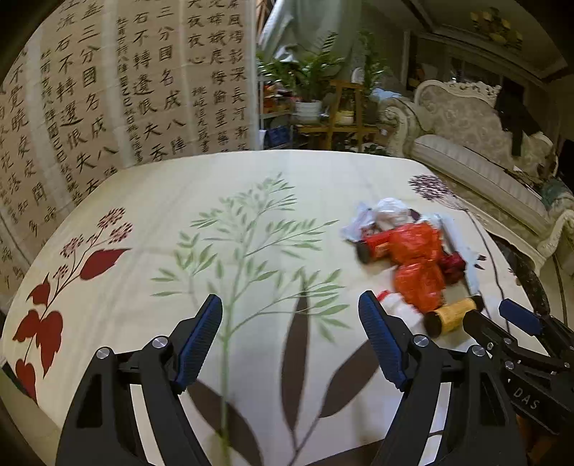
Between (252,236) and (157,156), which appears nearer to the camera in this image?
(252,236)

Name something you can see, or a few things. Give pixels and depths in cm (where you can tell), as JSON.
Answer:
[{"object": "calligraphy screen", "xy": [126, 89]}, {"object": "pale sofa", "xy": [466, 144], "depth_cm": 134.3}]

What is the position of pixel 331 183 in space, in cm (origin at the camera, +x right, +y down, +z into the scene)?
(6.5, -8.8, 32.8)

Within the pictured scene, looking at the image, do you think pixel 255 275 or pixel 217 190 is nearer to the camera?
pixel 255 275

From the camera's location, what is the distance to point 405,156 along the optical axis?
1.41 m

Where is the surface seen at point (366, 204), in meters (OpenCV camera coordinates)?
(0.105, -0.049, 0.286)

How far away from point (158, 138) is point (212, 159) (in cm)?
51.2

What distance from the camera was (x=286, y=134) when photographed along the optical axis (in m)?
1.40

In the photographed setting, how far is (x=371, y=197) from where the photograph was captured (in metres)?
0.30

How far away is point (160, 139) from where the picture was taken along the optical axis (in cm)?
69.5

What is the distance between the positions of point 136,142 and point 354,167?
0.78m

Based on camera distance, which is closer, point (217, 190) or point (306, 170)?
point (217, 190)

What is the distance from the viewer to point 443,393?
0.348ft

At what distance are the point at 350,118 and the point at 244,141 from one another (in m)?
0.64

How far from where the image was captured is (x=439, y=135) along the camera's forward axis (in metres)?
1.51

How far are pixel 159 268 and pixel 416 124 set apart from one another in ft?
5.69

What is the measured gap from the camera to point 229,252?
21.8 cm

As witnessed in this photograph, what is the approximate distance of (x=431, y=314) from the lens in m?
0.14
